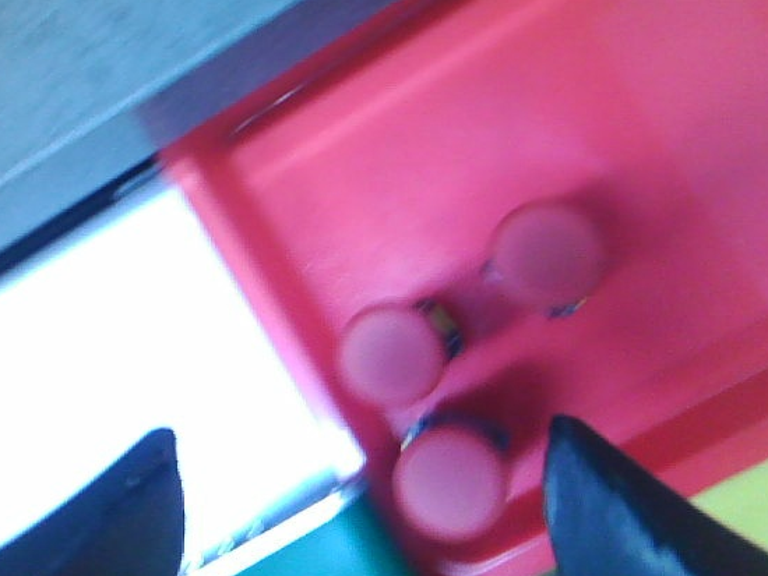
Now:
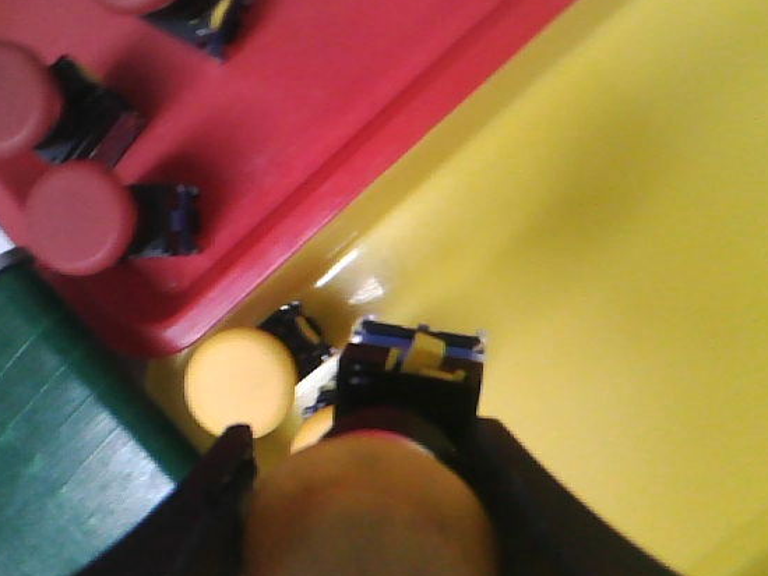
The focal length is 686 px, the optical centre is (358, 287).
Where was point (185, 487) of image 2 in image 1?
on the gripper
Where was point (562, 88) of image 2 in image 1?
out of view
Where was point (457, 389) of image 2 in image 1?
moved
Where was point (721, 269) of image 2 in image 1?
out of view
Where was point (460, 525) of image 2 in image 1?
moved
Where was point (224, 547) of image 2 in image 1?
on the gripper
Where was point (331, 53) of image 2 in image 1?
[672, 330]
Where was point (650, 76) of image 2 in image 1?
out of view
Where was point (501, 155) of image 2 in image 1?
out of view
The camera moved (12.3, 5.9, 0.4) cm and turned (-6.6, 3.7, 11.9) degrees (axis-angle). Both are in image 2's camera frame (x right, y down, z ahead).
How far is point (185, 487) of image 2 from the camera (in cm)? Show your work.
Same point in image 1: it moves with the camera, so can't triangulate
Estimated depth ≈ 9.1 cm
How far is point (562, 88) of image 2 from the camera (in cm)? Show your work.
Same point in image 1: out of view, so can't triangulate
Estimated depth ≈ 28.7 cm
